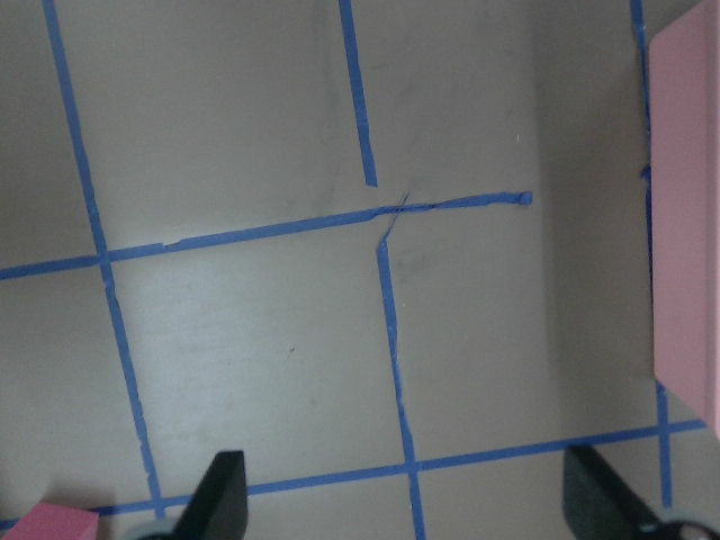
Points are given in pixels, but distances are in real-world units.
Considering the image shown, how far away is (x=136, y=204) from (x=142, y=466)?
0.806 feet

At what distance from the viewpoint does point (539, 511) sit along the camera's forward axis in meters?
0.50

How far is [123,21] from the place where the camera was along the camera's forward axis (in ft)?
1.41

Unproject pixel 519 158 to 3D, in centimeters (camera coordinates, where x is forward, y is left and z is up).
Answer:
(44.5, -13.4, 9.7)

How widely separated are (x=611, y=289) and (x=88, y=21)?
1.644ft

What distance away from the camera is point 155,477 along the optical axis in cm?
49.3

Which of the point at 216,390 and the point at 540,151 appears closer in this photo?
the point at 540,151

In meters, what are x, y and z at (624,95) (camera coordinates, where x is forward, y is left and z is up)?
(0.437, -0.221, 0.148)

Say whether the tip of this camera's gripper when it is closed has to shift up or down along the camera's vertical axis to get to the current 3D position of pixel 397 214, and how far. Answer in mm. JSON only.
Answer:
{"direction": "up", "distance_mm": 108}

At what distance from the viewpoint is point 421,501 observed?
1.625ft

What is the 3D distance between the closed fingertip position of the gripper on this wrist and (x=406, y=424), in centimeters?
33.5

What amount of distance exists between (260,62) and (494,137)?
20.6 cm

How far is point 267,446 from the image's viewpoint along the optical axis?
1.600 feet

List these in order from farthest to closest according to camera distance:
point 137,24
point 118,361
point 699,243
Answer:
1. point 118,361
2. point 137,24
3. point 699,243

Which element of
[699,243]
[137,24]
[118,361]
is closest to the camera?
[699,243]

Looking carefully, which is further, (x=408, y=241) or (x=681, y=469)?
(x=681, y=469)

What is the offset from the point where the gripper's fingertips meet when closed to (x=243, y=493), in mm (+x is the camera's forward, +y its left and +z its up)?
(-17, 45, -3)

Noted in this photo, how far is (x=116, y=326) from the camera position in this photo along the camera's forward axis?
1.542 feet

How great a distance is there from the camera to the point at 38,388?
1.575 ft

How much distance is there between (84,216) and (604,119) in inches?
17.87

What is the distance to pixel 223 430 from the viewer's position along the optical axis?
19.11 inches

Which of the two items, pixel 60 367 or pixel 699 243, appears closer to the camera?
pixel 699 243

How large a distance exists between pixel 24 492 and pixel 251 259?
0.32m

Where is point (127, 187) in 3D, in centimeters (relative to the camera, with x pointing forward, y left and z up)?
(45.0, 20.2, 7.3)

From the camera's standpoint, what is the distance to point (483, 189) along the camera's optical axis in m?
0.45

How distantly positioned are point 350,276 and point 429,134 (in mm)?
139

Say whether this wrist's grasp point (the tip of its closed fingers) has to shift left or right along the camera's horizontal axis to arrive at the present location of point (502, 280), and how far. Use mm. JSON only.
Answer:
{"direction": "right", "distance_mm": 112}
